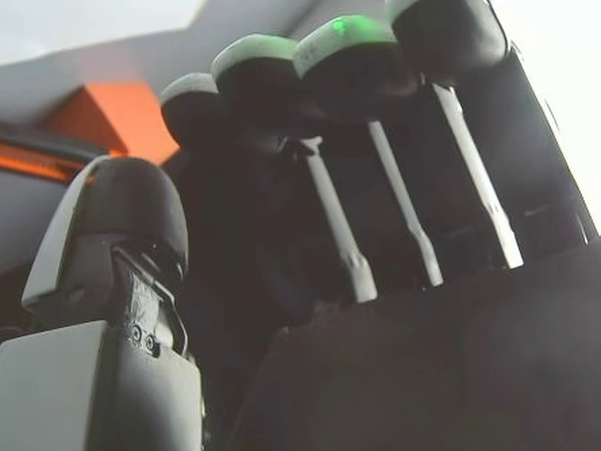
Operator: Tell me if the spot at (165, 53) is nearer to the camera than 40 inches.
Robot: Yes.
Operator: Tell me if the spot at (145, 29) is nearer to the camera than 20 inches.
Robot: Yes.
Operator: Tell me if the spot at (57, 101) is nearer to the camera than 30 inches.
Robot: Yes.
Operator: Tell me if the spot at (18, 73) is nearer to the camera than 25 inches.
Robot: Yes.
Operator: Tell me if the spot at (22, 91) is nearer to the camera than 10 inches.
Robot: No.
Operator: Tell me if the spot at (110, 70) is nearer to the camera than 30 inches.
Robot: Yes.
